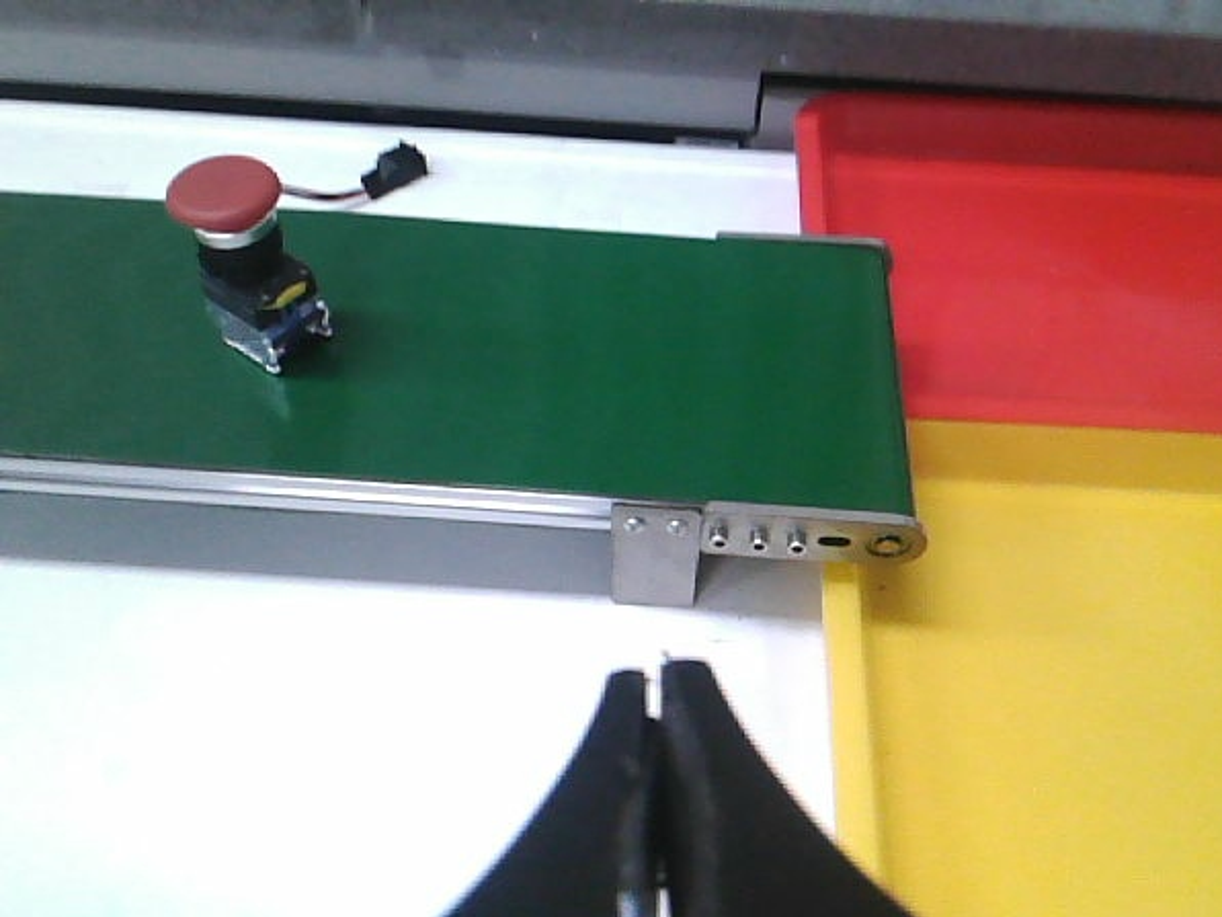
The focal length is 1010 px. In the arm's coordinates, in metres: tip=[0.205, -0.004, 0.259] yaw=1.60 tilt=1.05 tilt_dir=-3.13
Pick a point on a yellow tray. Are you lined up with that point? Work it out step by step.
Yellow tray: at (1087, 698)
Spot straight below the gripper: below the picture
Offset right in the picture ≈ 0.166 m
Offset up in the picture ≈ 0.131 m
Picture right, in the arm's axes = (cos(yaw), sin(yaw)) = (cos(1.60), sin(1.60)) = (-0.029, 1.000)
Picture up, in the arm's axes = (-sin(yaw), cos(yaw)) = (-1.000, -0.029)
Move = offset right * picture right + offset up * picture up = 0.166 * (-0.029, 1.000) + 0.131 * (-1.000, -0.029) = (-0.136, 0.162) m
Goal = tip + move = (0.205, -0.004) + (-0.136, 0.162) = (0.069, 0.158) m
Length of the move = sqrt((-0.136)^2 + 0.162^2) = 0.212 m
Lined up (within 0.02 m)? 0.212 >= 0.02, so no
